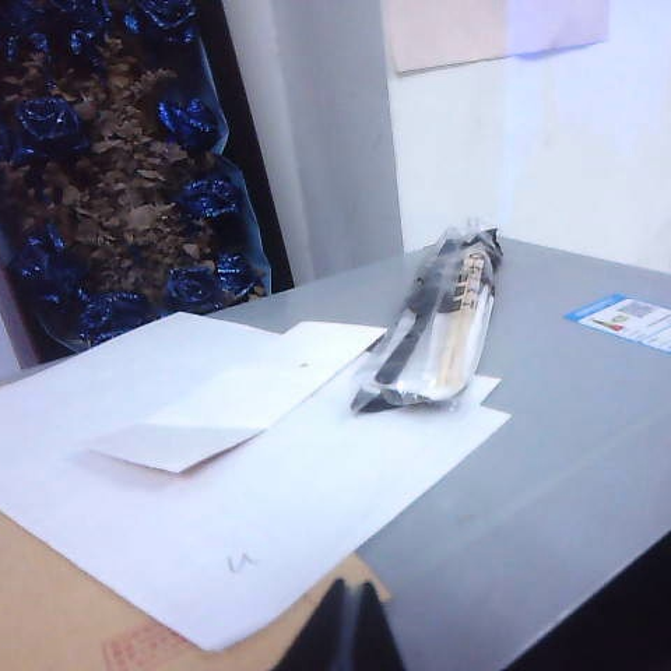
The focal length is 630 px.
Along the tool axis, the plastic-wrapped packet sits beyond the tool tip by 17.7 centimetres.
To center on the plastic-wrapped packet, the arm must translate right.
